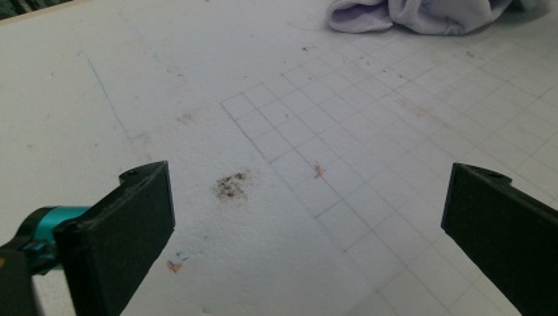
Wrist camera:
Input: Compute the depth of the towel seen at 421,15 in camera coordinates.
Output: ~26.9 cm
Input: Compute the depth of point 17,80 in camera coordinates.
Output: ~25.3 cm
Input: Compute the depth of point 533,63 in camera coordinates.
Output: ~24.1 cm
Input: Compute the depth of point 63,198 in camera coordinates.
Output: ~17.7 cm
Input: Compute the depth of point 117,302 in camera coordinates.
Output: ~6.3 cm
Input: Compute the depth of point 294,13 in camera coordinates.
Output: ~30.6 cm
